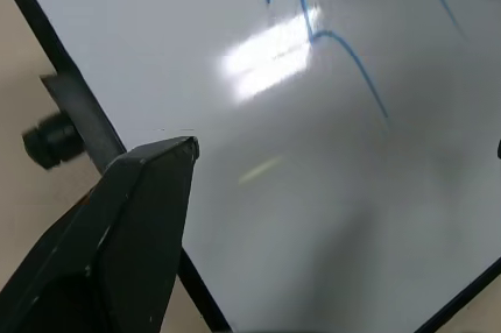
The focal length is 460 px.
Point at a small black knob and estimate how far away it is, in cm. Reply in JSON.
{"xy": [53, 143], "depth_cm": 12.5}
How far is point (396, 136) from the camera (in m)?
0.16
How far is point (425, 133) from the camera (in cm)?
16.2
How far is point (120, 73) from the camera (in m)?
0.14
